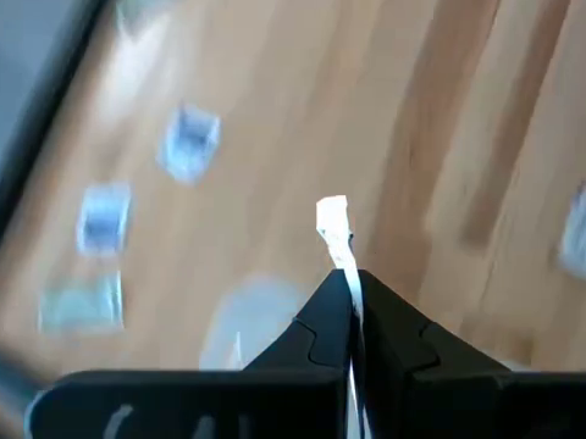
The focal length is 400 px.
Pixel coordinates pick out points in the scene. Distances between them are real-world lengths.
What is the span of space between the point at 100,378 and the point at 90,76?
1.434ft

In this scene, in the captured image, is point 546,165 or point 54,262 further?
point 54,262

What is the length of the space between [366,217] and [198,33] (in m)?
0.234

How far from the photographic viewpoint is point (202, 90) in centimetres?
35.1

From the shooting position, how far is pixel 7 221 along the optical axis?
1.297 ft

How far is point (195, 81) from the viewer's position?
1.167 feet

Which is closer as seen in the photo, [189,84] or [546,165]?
[546,165]

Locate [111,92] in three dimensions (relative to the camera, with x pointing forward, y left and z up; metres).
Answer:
(0.388, 0.172, 0.121)

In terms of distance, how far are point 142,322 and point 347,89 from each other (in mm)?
246

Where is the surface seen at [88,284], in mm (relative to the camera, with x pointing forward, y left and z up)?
(350, 175, -56)

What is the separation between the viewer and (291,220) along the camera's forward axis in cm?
29.8

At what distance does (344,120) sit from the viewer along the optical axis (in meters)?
0.300

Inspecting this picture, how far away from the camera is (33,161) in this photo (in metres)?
0.401

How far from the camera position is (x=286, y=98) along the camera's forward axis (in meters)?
0.321

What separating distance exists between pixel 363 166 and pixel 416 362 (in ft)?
0.781

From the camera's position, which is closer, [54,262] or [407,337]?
[407,337]

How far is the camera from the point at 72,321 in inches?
13.70
